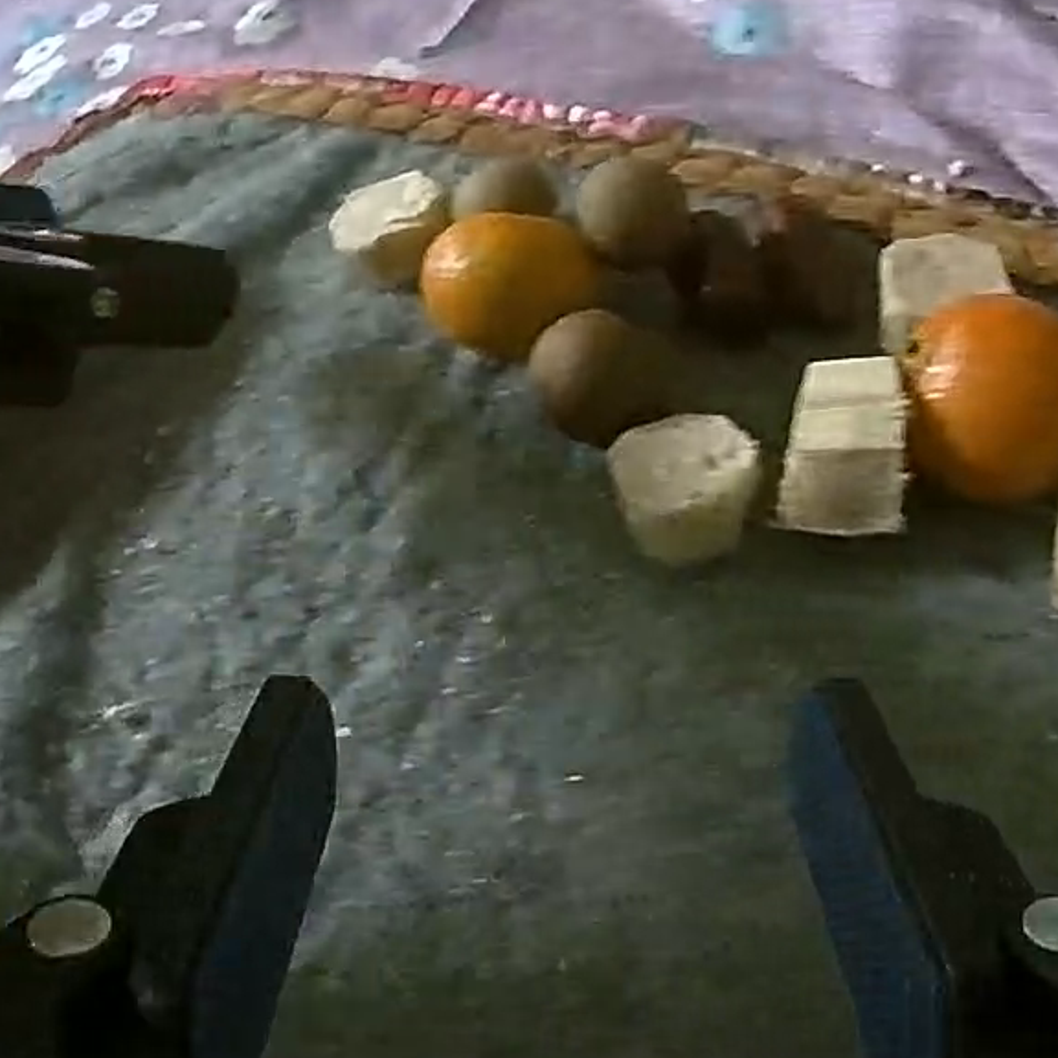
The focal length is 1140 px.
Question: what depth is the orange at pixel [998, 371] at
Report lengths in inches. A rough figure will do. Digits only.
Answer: 7

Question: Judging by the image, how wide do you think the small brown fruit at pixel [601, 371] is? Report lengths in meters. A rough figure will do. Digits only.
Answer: 0.02

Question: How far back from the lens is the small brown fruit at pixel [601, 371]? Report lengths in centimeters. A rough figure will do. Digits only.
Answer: 20

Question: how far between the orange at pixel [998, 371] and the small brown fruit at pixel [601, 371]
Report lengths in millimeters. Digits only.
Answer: 68

